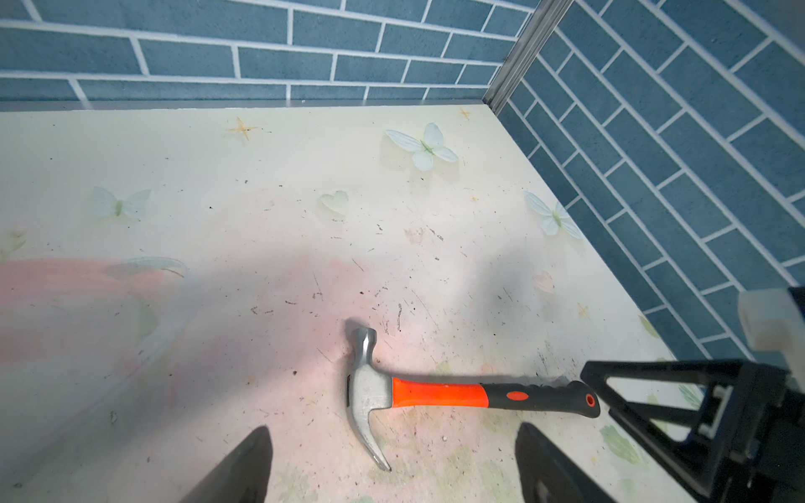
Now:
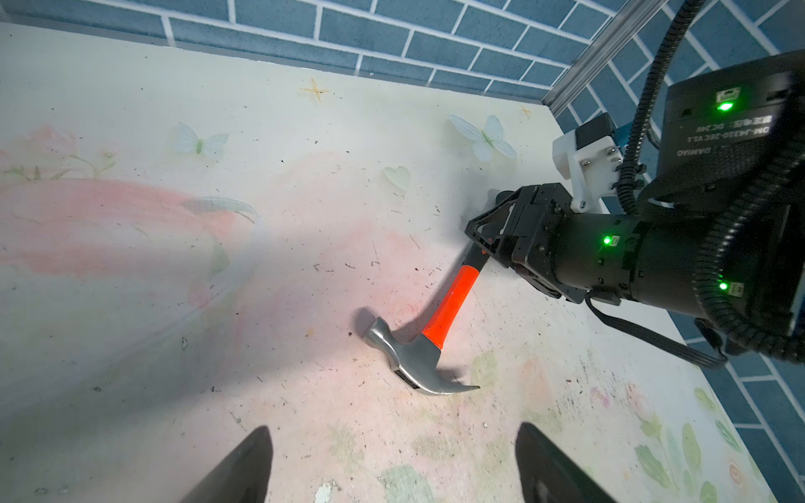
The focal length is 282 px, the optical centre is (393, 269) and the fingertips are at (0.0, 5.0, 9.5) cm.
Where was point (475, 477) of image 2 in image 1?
[437, 494]
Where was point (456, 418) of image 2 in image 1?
[413, 437]
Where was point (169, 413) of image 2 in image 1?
[100, 495]
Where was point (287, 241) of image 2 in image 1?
[221, 289]
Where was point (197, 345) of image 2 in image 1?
[127, 416]
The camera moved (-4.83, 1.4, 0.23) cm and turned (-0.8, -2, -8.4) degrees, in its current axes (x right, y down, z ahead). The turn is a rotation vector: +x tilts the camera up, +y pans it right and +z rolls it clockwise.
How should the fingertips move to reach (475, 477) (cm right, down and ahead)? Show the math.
Match in image 1: (437, 494)
Lens distortion: small
With the camera's turn undone = (437, 494) rotated by (0.8, 2, 8.4) degrees = (414, 493)
Disparity in x = 414 − 475 = -61 px
Pixels from centre = 414 − 393 = 21 px
Depth = (focal length × move right − pixels from centre × move ahead) ÷ disparity = (282 × (-4.83) − 21 × 0.23) ÷ (-61) = (-1362.06 − 4.83) ÷ (-61) = -1366.89 ÷ (-61) = 22.4 cm
Right of the camera ≈ 6.5 cm
Down from the camera ≈ 15.5 cm
From the fingertips = (right, down, depth) − fingertips = (6.5, 15.5, 22.4) − (0.0, 5.0, 9.5) = (6.5, 10.5, 12.9) cm
Is that point where the fingertips would close? no
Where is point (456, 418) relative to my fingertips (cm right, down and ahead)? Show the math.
Match in image 1: (413, 437)
Lens distortion: small
With the camera's turn undone = (413, 437) rotated by (0.8, 2, 8.4) degrees = (398, 434)
Disparity in x = 398 − 456 = -58 px
Pixels from centre = 398 − 393 = 5 px
Depth = (focal length × move right − pixels from centre × move ahead) ÷ disparity = (282 × (-4.83) − 5 × 0.23) ÷ (-58) = (-1362.06 − 1.15) ÷ (-58) = -1363.21 ÷ (-58) = 23.5 cm
Right of the camera ≈ 5.3 cm
Down from the camera ≈ 11.6 cm
From the fingertips = (right, down, depth) − fingertips = (5.3, 11.6, 23.5) − (0.0, 5.0, 9.5) = (5.3, 6.6, 14.0) cm
Is that point where the fingertips would close? no
